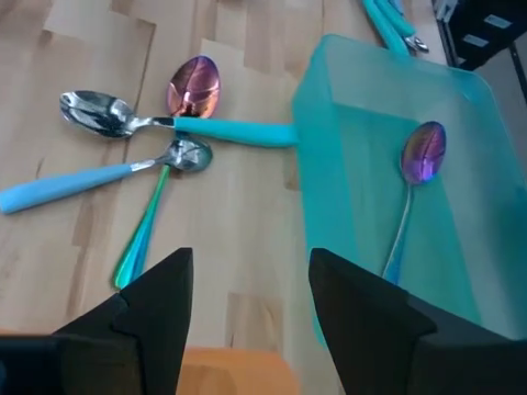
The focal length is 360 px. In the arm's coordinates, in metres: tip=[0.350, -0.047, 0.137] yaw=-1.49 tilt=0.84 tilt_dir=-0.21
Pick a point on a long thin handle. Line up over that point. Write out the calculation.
Long thin handle: at (131, 264)
Going straight down, the gripper lands at: (170, 320)
Error right in the image ≈ -0.028 m
Error up in the image ≈ 0.033 m
Image right, in the arm's axes = (cos(yaw), sin(yaw)) = (cos(-1.49), sin(-1.49)) = (0.081, -0.997)
Image up, in the arm's axes = (-sin(yaw), cos(yaw)) = (0.997, 0.081)
Move = error right · image right + error up · image up = -0.028 · (0.081, -0.997) + 0.033 · (0.997, 0.081) = (0.031, 0.031) m
Target = tip + move = (0.350, -0.047) + (0.031, 0.031) = (0.381, -0.016) m
Length of the move = √(0.031² + 0.031²) = 0.044 m
Already lined up (within 0.02 m)? 0.044 ≥ 0.02, so no
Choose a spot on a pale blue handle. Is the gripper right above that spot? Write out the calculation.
Pale blue handle: at (31, 193)
Going straight down, the gripper lands at: (170, 320)
Error right in the image ≈ -0.096 m
Error up in the image ≈ 0.073 m
Image right, in the arm's axes = (cos(yaw), sin(yaw)) = (cos(-1.49), sin(-1.49)) = (0.081, -0.997)
Image up, in the arm's axes = (-sin(yaw), cos(yaw)) = (0.997, 0.081)
Move = error right · image right + error up · image up = -0.096 · (0.081, -0.997) + 0.073 · (0.997, 0.081) = (0.065, 0.102) m
Target = tip + move = (0.350, -0.047) + (0.065, 0.102) = (0.415, 0.055) m
Length of the move = √(0.065² + 0.102²) = 0.121 m
Lined up (within 0.02 m)? 0.121 ≥ 0.02, so no
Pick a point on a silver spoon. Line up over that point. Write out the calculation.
Silver spoon: at (187, 155)
Going straight down, the gripper lands at: (170, 320)
Error right in the image ≈ 0.005 m
Error up in the image ≈ 0.123 m
Image right, in the arm's axes = (cos(yaw), sin(yaw)) = (cos(-1.49), sin(-1.49)) = (0.081, -0.997)
Image up, in the arm's axes = (-sin(yaw), cos(yaw)) = (0.997, 0.081)
Move = error right · image right + error up · image up = 0.005 · (0.081, -0.997) + 0.123 · (0.997, 0.081) = (0.123, 0.005) m
Target = tip + move = (0.350, -0.047) + (0.123, 0.005) = (0.473, -0.042) m
Length of the move = √(0.123² + 0.005²) = 0.123 m
Already lined up (within 0.02 m)? 0.123 ≥ 0.02, so no
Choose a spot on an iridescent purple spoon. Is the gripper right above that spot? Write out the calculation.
Iridescent purple spoon: at (426, 146)
Going straight down, the gripper lands at: (170, 320)
Error right in the image ≈ 0.226 m
Error up in the image ≈ 0.158 m
Image right, in the arm's axes = (cos(yaw), sin(yaw)) = (cos(-1.49), sin(-1.49)) = (0.081, -0.997)
Image up, in the arm's axes = (-sin(yaw), cos(yaw)) = (0.997, 0.081)
Move = error right · image right + error up · image up = 0.226 · (0.081, -0.997) + 0.158 · (0.997, 0.081) = (0.176, -0.213) m
Target = tip + move = (0.350, -0.047) + (0.176, -0.213) = (0.526, -0.260) m
Length of the move = √(0.176² + (-0.213)²) = 0.276 m
Lined up (within 0.02 m)? 0.276 ≥ 0.02, so no
